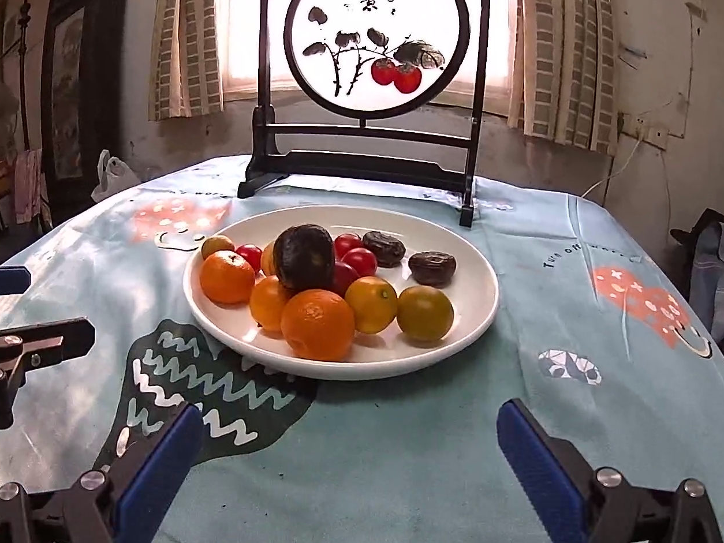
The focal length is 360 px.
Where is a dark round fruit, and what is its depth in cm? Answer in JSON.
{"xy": [303, 250], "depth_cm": 21.9}
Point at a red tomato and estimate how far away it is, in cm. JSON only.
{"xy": [368, 263], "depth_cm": 30.0}
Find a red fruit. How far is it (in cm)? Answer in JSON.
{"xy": [406, 73], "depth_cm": 42.9}
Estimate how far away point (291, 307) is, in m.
0.215
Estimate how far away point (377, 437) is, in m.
0.185
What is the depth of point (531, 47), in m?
0.646
